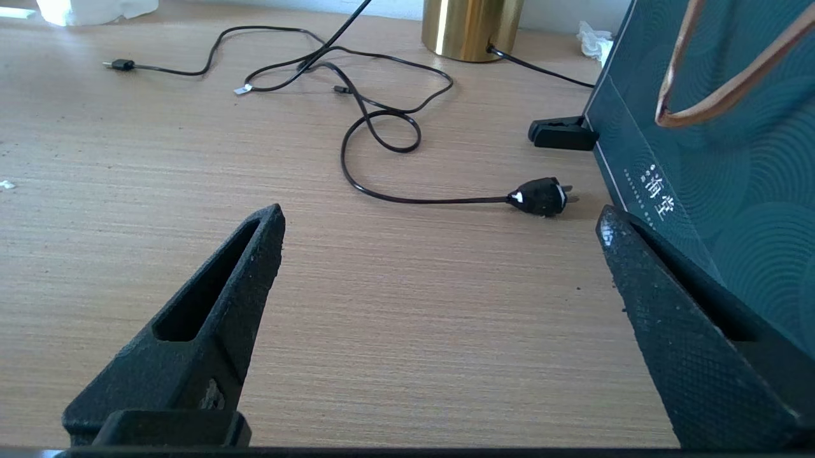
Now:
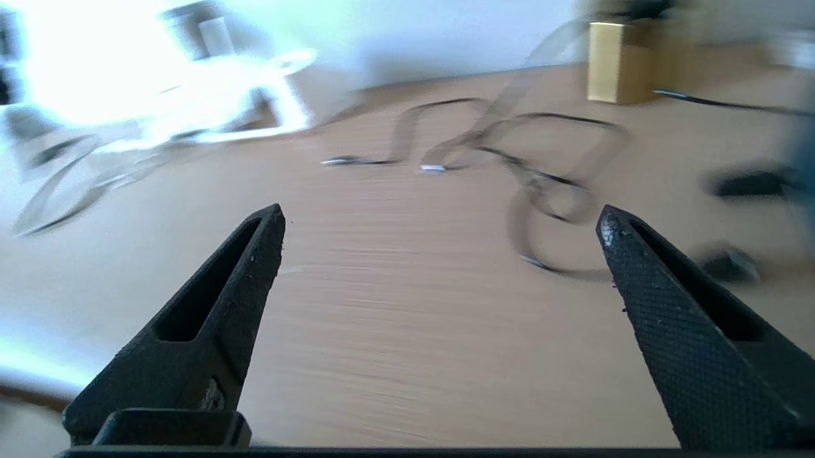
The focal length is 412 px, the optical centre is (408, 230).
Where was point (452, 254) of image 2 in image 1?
[263, 177]
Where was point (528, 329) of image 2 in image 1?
[351, 257]
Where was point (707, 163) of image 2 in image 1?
[525, 115]
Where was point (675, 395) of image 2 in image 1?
on the gripper
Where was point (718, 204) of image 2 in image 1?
[537, 150]
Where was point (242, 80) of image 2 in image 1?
out of view
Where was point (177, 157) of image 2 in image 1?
out of view
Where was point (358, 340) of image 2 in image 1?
[112, 277]
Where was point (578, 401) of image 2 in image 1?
[406, 330]
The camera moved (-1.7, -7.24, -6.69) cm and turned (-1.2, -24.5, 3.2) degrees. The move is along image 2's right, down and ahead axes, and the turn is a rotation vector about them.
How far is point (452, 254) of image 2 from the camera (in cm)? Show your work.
Match in image 1: (263, 177)
Lens distortion: small
Corrected for the turn = (263, 177) rotated by (1.2, 24.5, -3.2) degrees = (442, 174)
Shift in y = 174 - 254 = -80 px
Pixels from centre = 174 - 230 = -56 px
Depth = (focal length * move down - pixels from centre * move ahead) / shift = (412 * (-7.24) - (-56) * (-6.69)) / (-80) = (-2982.88 - 374.64) / (-80) = -3357.52 / (-80) = 42.0 cm
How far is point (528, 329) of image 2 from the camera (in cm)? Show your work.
Match in image 1: (351, 257)
Lens distortion: small
Corrected for the turn = (351, 257) rotated by (1.2, 24.5, -3.2) degrees = (532, 247)
Shift in y = 247 - 329 = -82 px
Pixels from centre = 247 - 230 = 17 px
Depth = (focal length * move down - pixels from centre * move ahead) / shift = (412 * (-7.24) - 17 * (-6.69)) / (-82) = (-2982.88 - (-113.73)) / (-82) = -2869.15 / (-82) = 35.0 cm
